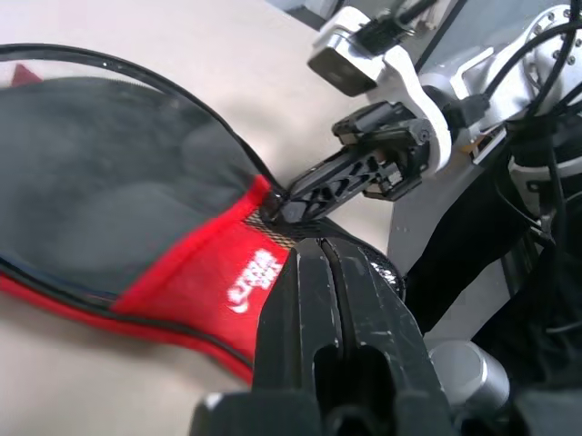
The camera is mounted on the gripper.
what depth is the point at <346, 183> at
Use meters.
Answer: 0.231
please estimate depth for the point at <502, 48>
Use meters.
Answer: 0.237
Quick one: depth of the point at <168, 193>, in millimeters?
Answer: 216
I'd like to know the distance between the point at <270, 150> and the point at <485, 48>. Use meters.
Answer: 0.187
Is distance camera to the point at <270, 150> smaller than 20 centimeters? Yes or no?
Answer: No
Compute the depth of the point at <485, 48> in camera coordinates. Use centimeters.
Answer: 24.1
